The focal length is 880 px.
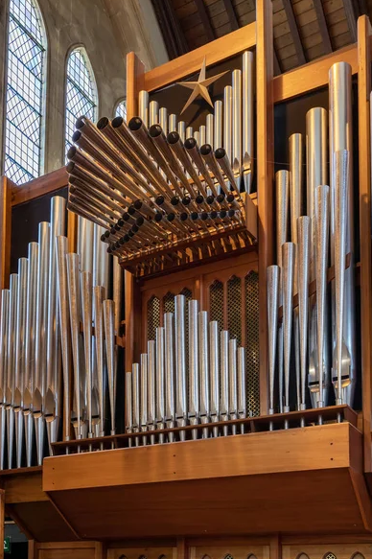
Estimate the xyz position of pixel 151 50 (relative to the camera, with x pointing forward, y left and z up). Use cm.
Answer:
(1377, 54, 361)

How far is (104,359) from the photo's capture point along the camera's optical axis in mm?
7631

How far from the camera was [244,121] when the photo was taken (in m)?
7.43

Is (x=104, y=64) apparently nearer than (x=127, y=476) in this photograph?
No

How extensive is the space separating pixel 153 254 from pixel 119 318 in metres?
0.84

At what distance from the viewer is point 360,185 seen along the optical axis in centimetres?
662

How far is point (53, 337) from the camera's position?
7.99 meters

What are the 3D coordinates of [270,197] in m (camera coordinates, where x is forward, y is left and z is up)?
(7.18, -0.70, 0.67)

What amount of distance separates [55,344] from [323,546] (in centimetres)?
298

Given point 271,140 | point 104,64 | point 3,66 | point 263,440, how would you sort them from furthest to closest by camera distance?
1. point 104,64
2. point 3,66
3. point 271,140
4. point 263,440

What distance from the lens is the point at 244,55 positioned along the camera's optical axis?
7.63 metres

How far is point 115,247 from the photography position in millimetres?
7538

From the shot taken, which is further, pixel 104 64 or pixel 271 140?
pixel 104 64

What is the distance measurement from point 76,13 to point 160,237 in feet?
22.9

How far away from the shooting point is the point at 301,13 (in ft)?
42.7

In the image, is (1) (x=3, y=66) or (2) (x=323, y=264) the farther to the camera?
(1) (x=3, y=66)

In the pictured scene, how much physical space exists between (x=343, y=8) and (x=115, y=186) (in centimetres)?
699

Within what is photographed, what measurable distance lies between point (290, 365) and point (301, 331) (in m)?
0.37

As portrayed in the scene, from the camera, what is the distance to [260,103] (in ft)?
24.2

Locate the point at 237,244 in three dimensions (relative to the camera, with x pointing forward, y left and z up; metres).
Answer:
(7.19, -0.42, 0.28)

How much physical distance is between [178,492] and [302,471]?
1127 mm

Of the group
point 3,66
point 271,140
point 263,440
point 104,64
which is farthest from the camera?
point 104,64

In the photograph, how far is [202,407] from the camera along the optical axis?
6639mm
